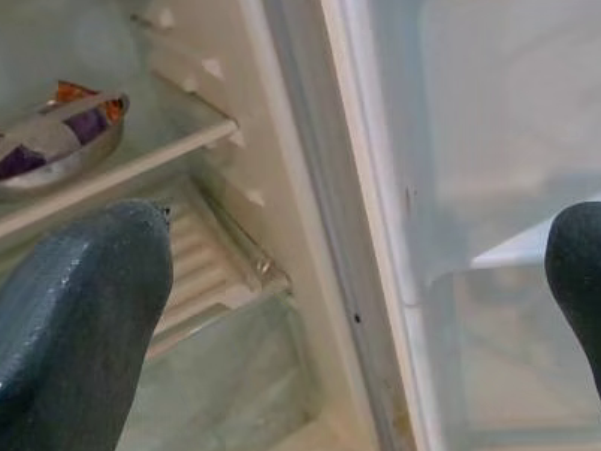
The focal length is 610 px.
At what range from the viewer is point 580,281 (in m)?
0.09

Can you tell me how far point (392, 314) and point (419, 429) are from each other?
0.13 metres

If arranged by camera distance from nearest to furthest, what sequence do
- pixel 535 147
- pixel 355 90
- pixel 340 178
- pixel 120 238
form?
pixel 120 238 → pixel 355 90 → pixel 535 147 → pixel 340 178

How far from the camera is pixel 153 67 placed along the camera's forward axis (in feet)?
2.22

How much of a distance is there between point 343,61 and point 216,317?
1.215 ft

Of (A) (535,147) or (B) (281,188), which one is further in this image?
(B) (281,188)

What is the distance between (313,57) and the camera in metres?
0.42

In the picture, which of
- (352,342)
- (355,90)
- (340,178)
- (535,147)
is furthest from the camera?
(352,342)

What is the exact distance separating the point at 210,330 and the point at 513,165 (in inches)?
13.74

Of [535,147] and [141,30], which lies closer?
[535,147]

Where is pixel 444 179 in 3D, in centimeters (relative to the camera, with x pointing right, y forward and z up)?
(9.4, 39.3, 2.9)

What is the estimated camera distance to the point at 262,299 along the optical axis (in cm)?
61.8

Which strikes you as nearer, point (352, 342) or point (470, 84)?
point (470, 84)

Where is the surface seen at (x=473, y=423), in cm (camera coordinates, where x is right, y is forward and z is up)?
(14.9, 52.7, -17.1)

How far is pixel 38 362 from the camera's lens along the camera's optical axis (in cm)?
6.2

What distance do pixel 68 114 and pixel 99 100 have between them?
0.100ft

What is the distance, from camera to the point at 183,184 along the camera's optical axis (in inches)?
30.32

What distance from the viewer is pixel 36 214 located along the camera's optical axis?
0.48m

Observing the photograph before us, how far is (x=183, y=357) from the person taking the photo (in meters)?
0.61

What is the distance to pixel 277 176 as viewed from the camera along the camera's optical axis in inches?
19.62

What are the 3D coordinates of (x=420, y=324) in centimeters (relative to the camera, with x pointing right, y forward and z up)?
(7.7, 38.7, -6.3)

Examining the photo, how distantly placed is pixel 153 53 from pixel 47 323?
2.070ft

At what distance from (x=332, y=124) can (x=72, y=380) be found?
392 mm
